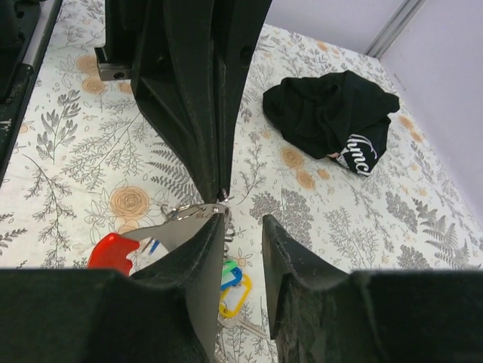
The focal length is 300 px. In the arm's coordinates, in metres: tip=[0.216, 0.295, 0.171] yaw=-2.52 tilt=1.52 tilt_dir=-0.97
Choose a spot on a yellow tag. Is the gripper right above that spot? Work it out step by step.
Yellow tag: pixel (234, 296)
Spot straight below the gripper: (180, 303)
Gap right in the image: about 0.052 m
Gap up in the image: about 0.012 m
Image right, in the arm's axes = (cos(yaw), sin(yaw)) = (cos(-2.52), sin(-2.52)) = (-0.813, -0.582)
Image up, in the arm's axes = (-sin(yaw), cos(yaw)) = (0.582, -0.813)
Move = gap right * image right + gap up * image up = 0.052 * (-0.813, -0.582) + 0.012 * (0.582, -0.813) = (-0.035, -0.040) m
New position = tip + move = (0.216, 0.295) + (-0.035, -0.040) = (0.181, 0.255) m
Distance to move = sqrt((-0.035)^2 + (-0.040)^2) = 0.053 m
Lined up (within 0.02 m)? 0.053 >= 0.02, so no
